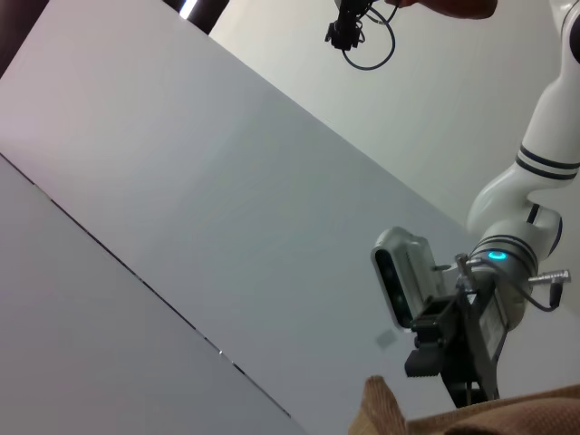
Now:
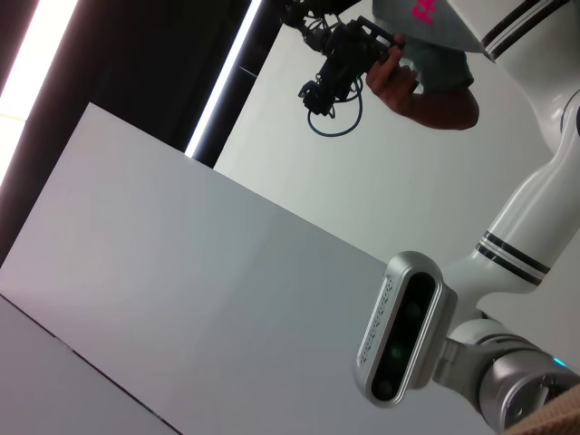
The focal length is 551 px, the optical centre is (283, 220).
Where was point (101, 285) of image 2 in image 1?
[83, 141]
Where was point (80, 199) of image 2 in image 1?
[67, 49]
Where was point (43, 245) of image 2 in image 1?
[27, 91]
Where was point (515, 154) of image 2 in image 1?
[510, 74]
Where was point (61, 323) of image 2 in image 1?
[41, 173]
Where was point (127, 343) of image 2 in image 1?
[106, 200]
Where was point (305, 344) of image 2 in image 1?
[278, 223]
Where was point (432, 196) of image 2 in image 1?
[421, 106]
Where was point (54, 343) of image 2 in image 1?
[34, 190]
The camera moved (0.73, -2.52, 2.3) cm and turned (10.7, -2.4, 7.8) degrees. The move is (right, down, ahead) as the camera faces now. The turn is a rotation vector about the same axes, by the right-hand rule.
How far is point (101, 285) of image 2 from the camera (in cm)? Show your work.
Same point in image 1: (83, 141)
Lens distortion: small
With the camera's turn undone = (83, 141) rotated by (-10.7, 2.4, -7.8) degrees = (108, 270)
Parallax in y = 270 - 285 = -15 px
Pixels from centre = 270 - 220 = 50 px
Depth = (focal length · move down - pixels from centre · move ahead) / parallax = (551 · (-2.52) - 50 · 2.3) / (-15) = (-1388.52 - 115) / (-15) = -1503.52 / (-15) = 100.2 cm
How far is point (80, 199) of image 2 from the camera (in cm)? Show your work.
Same point in image 1: (67, 49)
Lens distortion: small
With the camera's turn undone = (67, 49) rotated by (-10.7, 2.4, -7.8) degrees = (87, 186)
Parallax in y = 186 - 199 = -13 px
Pixels from centre = 186 - 220 = -34 px
Depth = (focal length · move down - pixels from centre · move ahead) / parallax = (551 · (-2.52) - (-34) · 2.3) / (-13) = (-1388.52 - (-78.2)) / (-13) = -1310.32 / (-13) = 100.8 cm
